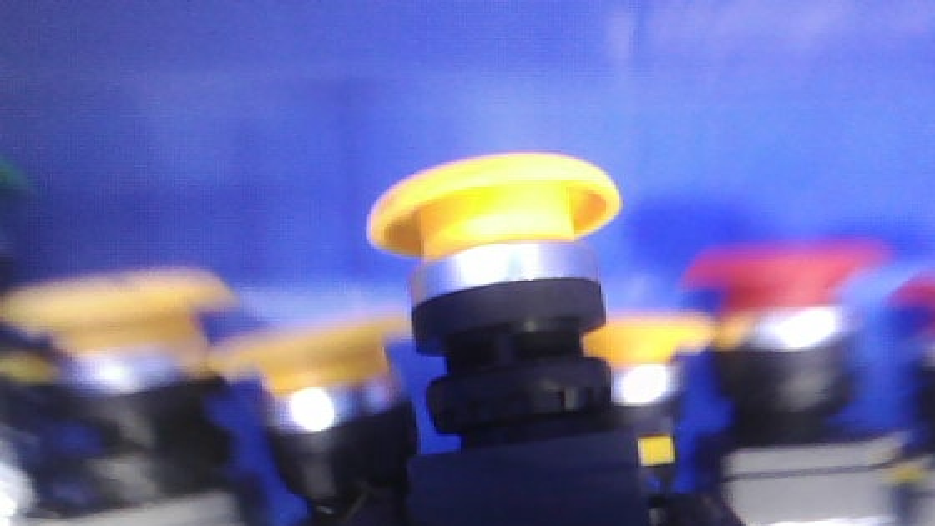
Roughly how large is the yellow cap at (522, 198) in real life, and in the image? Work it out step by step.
True size ≈ 4.0 cm
Edge pixels: (367, 221), (615, 185)
Apparent size = sqrt((615 - 367)^2 + (221 - 185)^2) = 251 px
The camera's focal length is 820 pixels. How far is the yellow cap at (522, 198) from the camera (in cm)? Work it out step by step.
Distance from the camera = focal length * true size / apparent size = 820 * 4.0 / 251 = 13.1 cm
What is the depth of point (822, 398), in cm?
17.1
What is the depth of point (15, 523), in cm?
15.3
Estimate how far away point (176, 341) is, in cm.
15.5
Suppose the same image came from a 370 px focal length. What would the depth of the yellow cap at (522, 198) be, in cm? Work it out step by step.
Distance from the camera = focal length * true size / apparent size = 370 * 4.0 / 251 = 5.9 cm
